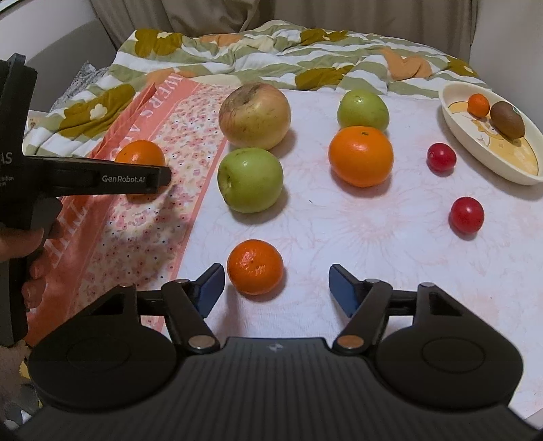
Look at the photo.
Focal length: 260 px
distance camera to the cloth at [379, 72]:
63.8 cm
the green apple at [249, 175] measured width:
5.1 cm
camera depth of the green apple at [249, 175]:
18.3 cm
